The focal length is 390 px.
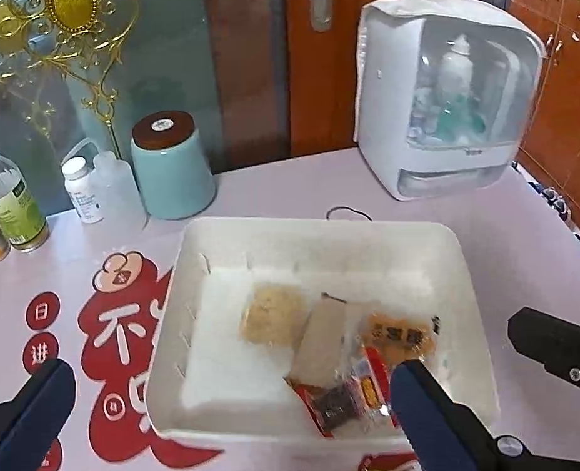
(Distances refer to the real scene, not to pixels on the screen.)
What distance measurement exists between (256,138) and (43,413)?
62.5 centimetres

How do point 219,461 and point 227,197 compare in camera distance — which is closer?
point 219,461

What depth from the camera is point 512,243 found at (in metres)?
0.536

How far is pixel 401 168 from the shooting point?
1.726 feet

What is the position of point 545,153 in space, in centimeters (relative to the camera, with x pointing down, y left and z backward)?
(-45.6, -143.1, -174.9)

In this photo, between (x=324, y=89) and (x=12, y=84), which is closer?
(x=12, y=84)

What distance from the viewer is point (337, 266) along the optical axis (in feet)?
1.575

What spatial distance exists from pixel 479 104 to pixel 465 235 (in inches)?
7.78

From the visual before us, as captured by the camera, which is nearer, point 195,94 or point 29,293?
point 29,293

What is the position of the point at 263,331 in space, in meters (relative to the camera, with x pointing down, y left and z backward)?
(0.101, 0.027, -0.399)

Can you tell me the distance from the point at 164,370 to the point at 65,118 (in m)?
0.424

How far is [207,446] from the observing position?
0.325 m

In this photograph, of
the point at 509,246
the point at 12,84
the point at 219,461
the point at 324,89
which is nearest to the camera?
the point at 219,461

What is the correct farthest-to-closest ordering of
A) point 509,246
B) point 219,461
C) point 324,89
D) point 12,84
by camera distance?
point 324,89, point 509,246, point 12,84, point 219,461

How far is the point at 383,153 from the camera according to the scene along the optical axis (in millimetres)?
548

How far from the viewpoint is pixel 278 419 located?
1.173ft

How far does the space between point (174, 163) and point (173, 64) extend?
16.7 cm

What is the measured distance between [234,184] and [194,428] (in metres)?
0.383

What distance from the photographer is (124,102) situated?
1.708 feet

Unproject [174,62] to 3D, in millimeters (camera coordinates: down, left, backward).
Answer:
(-262, 163, -515)

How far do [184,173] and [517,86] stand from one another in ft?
1.647

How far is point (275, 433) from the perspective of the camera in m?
0.346

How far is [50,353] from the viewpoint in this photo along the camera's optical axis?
0.391m
